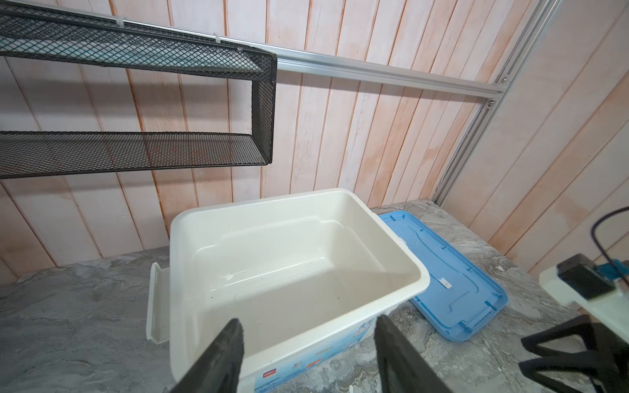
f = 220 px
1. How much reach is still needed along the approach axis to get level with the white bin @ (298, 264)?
roughly 326 mm
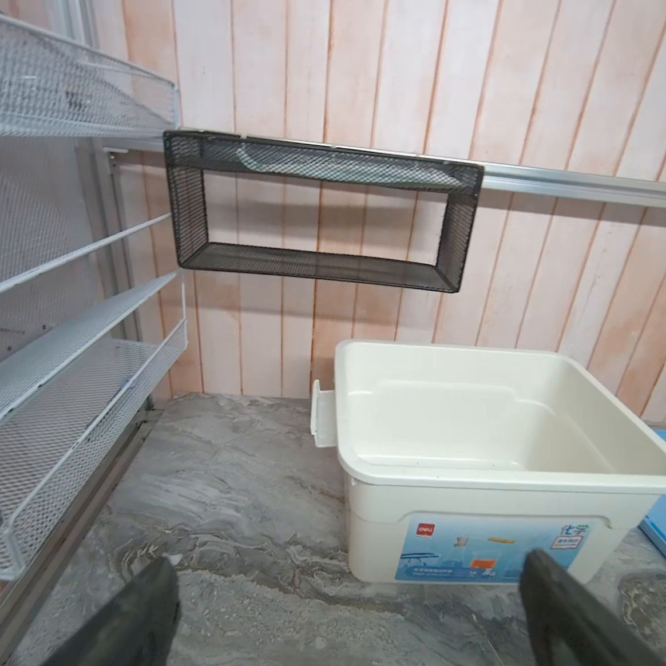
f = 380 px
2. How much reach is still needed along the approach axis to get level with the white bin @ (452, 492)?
roughly 185 mm
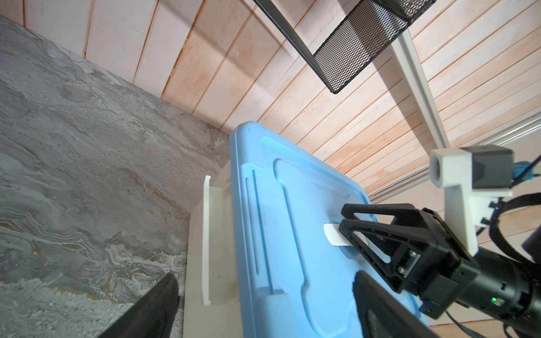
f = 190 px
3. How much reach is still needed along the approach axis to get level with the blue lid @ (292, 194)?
roughly 111 mm
